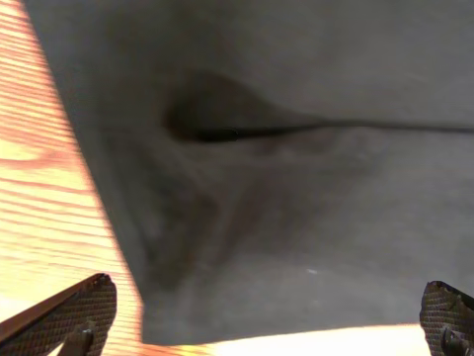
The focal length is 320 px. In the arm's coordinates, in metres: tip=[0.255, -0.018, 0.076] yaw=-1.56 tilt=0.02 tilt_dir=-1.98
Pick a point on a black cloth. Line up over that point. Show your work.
Black cloth: pixel (290, 231)
Going straight down, the gripper lands at: (266, 169)
Offset right in the picture ≈ 0.015 m
Offset up in the picture ≈ -0.041 m
Picture right, in the arm's axes = (cos(yaw), sin(yaw)) = (cos(-1.56), sin(-1.56)) = (0.011, -1.000)
Picture up, in the arm's axes = (-sin(yaw), cos(yaw)) = (1.000, 0.011)
Move = offset right * picture right + offset up * picture up = 0.015 * (0.011, -1.000) + (-0.041) * (1.000, 0.011) = (-0.041, -0.015) m
New position = tip + move = (0.255, -0.018) + (-0.041, -0.015) = (0.214, -0.033) m
Distance to move = sqrt((-0.041)^2 + (-0.015)^2) = 0.044 m
Lined up already (within 0.02 m)? 0.044 >= 0.02, so no
